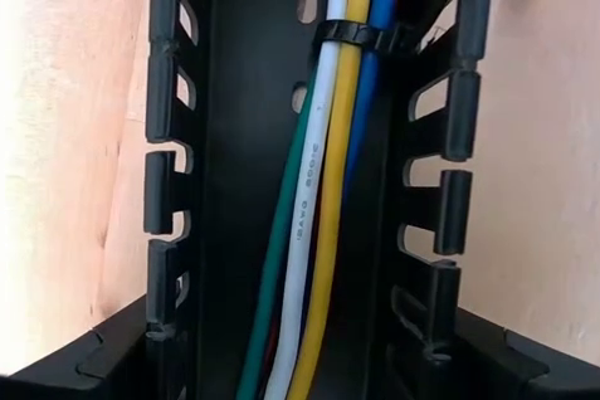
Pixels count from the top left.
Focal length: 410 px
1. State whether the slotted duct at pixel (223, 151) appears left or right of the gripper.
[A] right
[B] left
B
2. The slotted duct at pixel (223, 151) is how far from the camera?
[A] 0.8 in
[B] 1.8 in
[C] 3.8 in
C
